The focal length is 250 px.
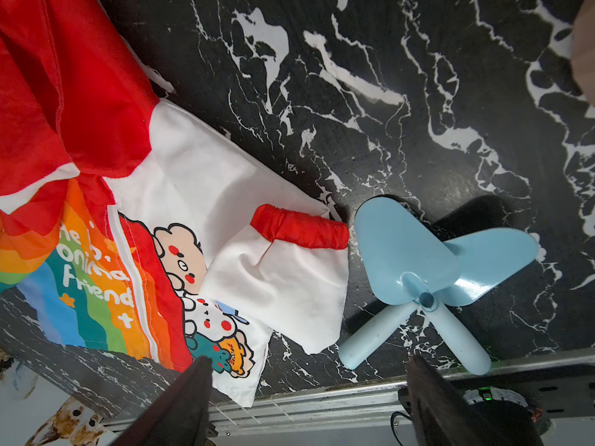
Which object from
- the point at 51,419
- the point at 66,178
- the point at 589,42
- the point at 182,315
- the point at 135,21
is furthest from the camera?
the point at 51,419

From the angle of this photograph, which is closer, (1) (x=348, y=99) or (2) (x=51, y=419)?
(1) (x=348, y=99)

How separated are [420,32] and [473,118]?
5.9 centimetres

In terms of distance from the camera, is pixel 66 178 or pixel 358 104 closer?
pixel 358 104

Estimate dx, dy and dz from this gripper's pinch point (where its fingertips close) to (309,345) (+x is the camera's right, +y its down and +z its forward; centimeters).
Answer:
(0.5, 4.3, 11.2)

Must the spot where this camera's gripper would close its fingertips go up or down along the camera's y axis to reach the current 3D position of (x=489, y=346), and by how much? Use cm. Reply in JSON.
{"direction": "down", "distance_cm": 6.5}

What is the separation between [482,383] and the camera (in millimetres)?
264

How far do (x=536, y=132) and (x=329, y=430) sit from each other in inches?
18.45

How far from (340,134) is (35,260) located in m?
0.36

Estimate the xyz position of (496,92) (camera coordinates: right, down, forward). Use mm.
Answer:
(121, -74, 146)

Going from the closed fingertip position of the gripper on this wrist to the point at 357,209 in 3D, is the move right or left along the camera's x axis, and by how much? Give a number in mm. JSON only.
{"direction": "right", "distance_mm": 45}

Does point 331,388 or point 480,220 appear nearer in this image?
point 480,220

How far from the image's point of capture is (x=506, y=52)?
0.14 metres

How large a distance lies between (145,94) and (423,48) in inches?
7.43

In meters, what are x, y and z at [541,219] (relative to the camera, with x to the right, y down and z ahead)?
(0.178, -0.002, 0.172)

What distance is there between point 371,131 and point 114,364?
0.59m

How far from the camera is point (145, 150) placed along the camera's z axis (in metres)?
0.22

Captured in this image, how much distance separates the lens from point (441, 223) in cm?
19.3

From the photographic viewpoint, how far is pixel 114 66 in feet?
0.59

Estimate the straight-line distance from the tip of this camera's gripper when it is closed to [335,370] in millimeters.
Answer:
271

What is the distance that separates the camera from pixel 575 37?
0.12m

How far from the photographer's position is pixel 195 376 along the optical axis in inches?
3.26

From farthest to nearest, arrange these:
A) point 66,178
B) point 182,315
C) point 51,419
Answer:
1. point 51,419
2. point 182,315
3. point 66,178

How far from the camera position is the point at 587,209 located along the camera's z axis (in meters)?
0.16

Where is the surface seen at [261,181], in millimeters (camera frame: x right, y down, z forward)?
(-27, -30, 197)

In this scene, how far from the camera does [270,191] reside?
0.644 feet

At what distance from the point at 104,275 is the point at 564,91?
448mm
